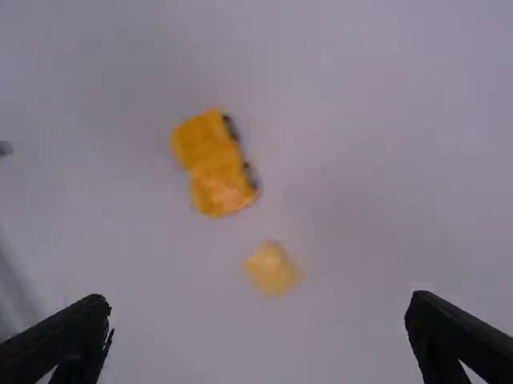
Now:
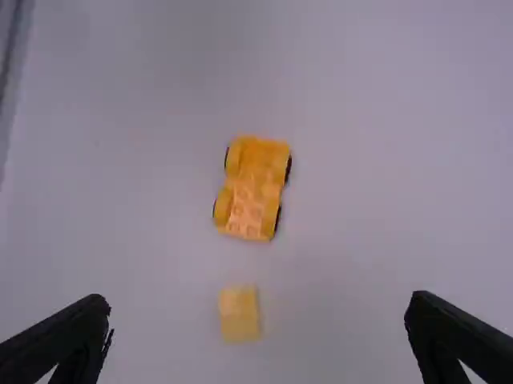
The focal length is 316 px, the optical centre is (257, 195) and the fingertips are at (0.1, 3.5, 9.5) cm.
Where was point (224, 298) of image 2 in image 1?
[251, 264]
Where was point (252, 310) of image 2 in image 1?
[282, 261]
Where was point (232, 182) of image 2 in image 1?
[193, 172]
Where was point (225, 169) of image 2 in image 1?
[182, 164]
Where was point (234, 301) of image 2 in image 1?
[262, 262]
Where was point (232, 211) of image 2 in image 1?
[210, 195]
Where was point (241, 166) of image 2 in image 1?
[191, 152]
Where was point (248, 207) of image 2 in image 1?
[219, 183]
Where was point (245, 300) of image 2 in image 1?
[272, 256]
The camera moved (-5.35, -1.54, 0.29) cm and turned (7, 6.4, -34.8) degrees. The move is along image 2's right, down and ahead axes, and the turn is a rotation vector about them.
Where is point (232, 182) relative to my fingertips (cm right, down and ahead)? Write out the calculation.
In image 1: (193, 172)
Lens distortion: small
With the camera's turn undone = (193, 172) rotated by (-7, -6.4, 34.8) degrees = (172, 165)
Disparity in x = 172 − 232 = -60 px
Pixels from centre = 172 − 257 = -85 px
Depth = (focal length × move right − pixels from centre × move ahead) / disparity = (316 × (-5.35) − (-85) × 0.29) / (-60) = (-1690.6 − (-24.65)) / (-60) = -1665.95 / (-60) = 27.8 cm
Right of the camera = (x − centre x) × depth / focal length = (232 − 257) × 27.8 / 316 = -2.2 cm
Down from the camera = (y − centre y) × depth / focal length = (182 − 195) × 27.8 / 316 = -1.1 cm
From the fingertips = (right, down, depth) − fingertips = (-2.2, -1.1, 27.8) − (0.1, 3.5, 9.5) = (-2.3, -4.6, 18.3) cm
If I closed now, would that point be between the fingertips? no
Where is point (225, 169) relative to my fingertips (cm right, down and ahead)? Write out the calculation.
In image 1: (182, 164)
Lens distortion: small
With the camera's turn undone = (182, 164) rotated by (-7, -6.4, 34.8) degrees = (168, 152)
Disparity in x = 168 − 225 = -57 px
Pixels from centre = 168 − 257 = -89 px
Depth = (focal length × move right − pixels from centre × move ahead) / disparity = (316 × (-5.35) − (-89) × 0.29) / (-57) = (-1690.6 − (-25.81)) / (-57) = -1664.79 / (-57) = 29.2 cm
Right of the camera = (x − centre x) × depth / focal length = (225 − 257) × 29.2 / 316 = -3.0 cm
Down from the camera = (y − centre y) × depth / focal length = (169 − 195) × 29.2 / 316 = -2.4 cm
From the fingertips = (right, down, depth) − fingertips = (-3.0, -2.4, 29.2) − (0.1, 3.5, 9.5) = (-3.1, -5.9, 19.7) cm
If I closed now, would that point be between the fingertips? no
